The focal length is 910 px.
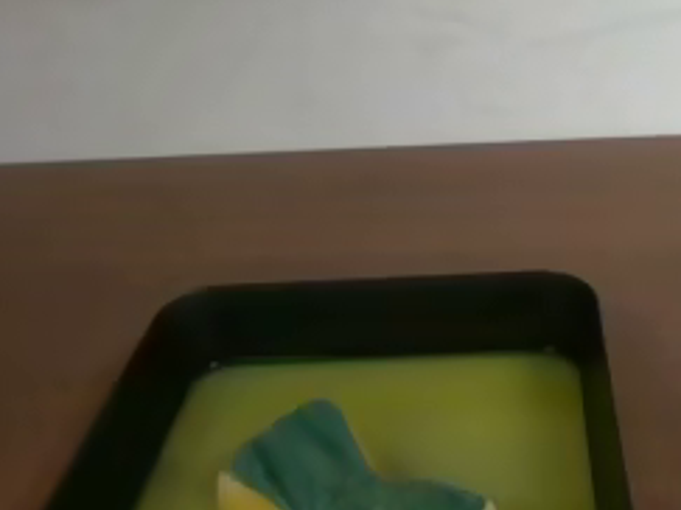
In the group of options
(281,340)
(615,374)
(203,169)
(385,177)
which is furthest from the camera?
(203,169)

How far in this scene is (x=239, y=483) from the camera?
0.317 meters

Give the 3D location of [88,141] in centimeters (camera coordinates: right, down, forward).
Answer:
(-17.4, -8.0, 67.5)

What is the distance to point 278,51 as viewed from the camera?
0.613 m

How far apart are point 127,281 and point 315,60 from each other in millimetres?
198

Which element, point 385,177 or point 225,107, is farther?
point 225,107

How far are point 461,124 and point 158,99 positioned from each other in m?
0.208

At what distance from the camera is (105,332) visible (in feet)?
1.554

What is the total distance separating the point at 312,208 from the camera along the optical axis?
0.563m

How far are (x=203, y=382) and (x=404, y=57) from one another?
280 millimetres

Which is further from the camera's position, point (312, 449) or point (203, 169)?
point (203, 169)

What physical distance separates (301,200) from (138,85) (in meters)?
0.154

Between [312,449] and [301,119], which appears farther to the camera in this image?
[301,119]

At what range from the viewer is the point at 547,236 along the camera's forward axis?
49.2 cm

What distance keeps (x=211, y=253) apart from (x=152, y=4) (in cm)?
19.0

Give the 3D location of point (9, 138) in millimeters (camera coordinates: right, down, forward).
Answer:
(-230, -83, 686)

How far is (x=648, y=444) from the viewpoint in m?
0.341

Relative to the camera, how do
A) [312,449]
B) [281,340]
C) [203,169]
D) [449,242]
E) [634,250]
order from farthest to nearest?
[203,169] > [449,242] > [634,250] > [281,340] > [312,449]

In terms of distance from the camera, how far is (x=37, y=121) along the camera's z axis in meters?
0.675

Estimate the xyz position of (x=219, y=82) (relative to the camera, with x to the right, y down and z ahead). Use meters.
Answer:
(-0.078, -0.116, 0.633)

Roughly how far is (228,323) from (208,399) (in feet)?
0.116

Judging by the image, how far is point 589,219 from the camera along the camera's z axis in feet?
1.654

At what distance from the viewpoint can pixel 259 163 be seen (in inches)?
25.01
